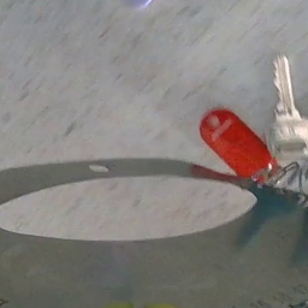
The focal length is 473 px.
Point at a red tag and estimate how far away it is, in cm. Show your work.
Pixel: (234, 142)
Edges: (206, 113), (263, 170)
Size in the image = √((263 - 206)² + (170 - 113)²) = 81 px
Real size ≈ 4.3 cm
Distance = focal length · real size / size in the image = 473 · 4.3 / 81 = 25.1 cm
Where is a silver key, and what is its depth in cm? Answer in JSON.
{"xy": [285, 116], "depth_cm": 24.6}
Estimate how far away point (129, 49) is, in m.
0.273
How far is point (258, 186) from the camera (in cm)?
25.2
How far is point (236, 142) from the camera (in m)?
0.253
